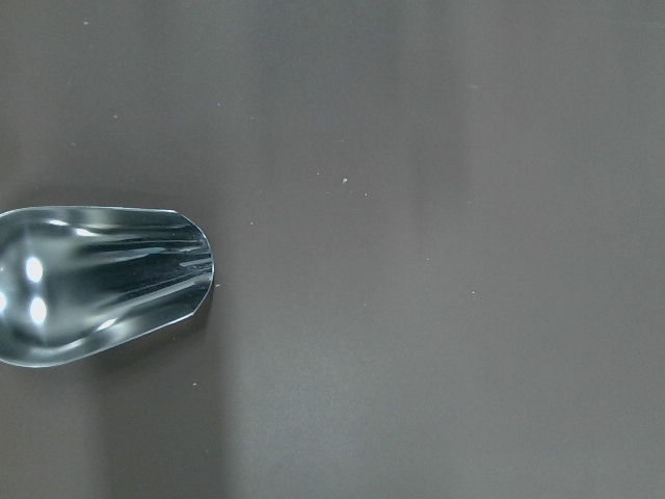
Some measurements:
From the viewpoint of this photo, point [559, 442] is 13.7 inches away.
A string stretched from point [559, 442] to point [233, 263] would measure 10.5 inches.
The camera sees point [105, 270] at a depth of 12.3 inches.
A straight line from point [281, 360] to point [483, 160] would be 7.8 inches long.
